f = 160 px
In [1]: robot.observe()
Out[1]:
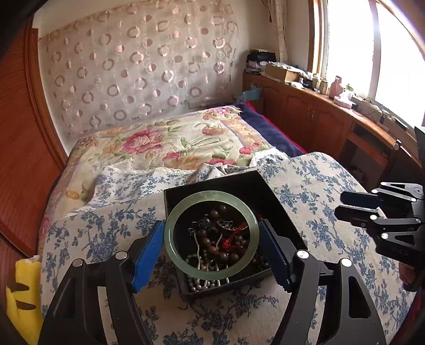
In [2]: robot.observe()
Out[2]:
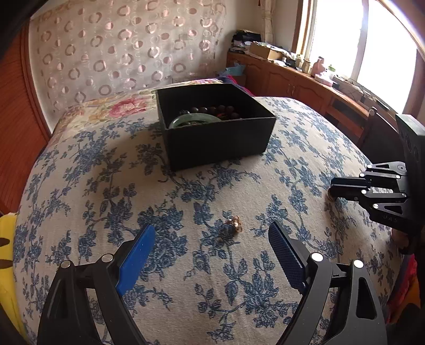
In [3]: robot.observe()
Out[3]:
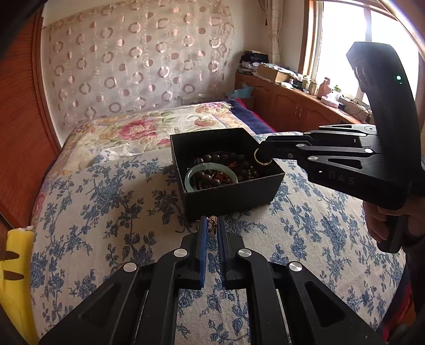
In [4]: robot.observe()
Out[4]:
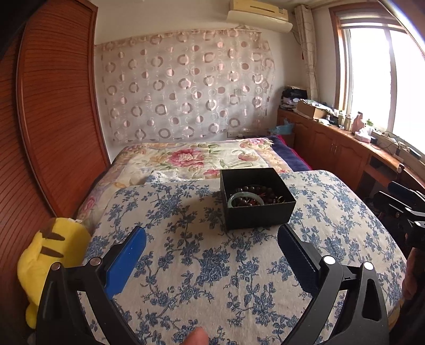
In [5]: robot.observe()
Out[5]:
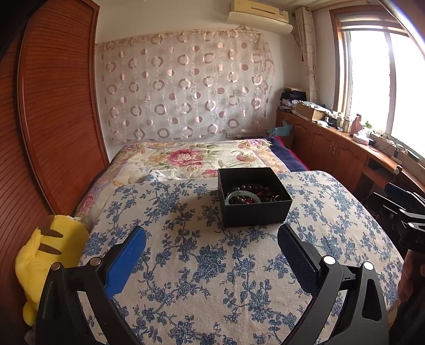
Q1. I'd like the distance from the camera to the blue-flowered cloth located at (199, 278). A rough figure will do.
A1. 21 centimetres.

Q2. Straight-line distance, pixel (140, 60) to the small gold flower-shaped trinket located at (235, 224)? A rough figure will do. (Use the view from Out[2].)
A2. About 203 centimetres apart.

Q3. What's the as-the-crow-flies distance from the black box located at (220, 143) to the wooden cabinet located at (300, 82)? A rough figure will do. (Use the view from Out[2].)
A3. Looks like 143 centimetres.

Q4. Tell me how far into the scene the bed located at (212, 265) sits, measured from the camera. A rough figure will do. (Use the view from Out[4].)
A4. Roughly 23 centimetres.

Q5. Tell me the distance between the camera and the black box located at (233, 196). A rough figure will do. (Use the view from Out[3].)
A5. It's about 19 centimetres away.

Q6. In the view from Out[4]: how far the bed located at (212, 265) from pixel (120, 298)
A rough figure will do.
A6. I'd say 16 centimetres.

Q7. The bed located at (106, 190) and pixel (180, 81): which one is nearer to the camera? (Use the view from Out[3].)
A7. The bed located at (106, 190) is closest.

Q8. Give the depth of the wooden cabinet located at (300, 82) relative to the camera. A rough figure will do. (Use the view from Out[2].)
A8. I'd say 108 centimetres.

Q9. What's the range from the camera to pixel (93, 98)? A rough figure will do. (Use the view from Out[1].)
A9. Pixel (93, 98) sits about 129 centimetres away.

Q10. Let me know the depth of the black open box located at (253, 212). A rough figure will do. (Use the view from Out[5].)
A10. It's 28 centimetres away.

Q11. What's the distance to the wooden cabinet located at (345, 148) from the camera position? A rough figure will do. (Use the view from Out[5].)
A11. Roughly 107 centimetres.

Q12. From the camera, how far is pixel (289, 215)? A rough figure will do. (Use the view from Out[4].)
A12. It's about 28 centimetres away.

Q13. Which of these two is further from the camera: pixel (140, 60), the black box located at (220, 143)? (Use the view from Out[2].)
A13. That would be pixel (140, 60).

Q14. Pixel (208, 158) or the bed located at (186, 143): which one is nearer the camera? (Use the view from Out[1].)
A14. Pixel (208, 158) is nearer.

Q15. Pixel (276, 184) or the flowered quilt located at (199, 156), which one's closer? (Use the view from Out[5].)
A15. It's pixel (276, 184).

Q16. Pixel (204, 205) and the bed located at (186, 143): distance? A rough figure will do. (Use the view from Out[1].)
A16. Best guess: 76 centimetres.

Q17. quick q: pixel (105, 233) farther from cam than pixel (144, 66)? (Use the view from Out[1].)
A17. No

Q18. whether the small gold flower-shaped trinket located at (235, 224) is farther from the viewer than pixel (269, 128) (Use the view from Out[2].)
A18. No

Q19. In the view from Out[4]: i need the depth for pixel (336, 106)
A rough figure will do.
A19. About 139 centimetres from the camera.

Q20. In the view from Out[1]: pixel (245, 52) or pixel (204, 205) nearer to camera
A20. Pretty sure it's pixel (204, 205).

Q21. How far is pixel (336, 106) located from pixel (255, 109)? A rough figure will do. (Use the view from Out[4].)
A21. Looks like 110 centimetres.

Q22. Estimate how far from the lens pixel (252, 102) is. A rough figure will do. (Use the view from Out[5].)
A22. About 197 centimetres.

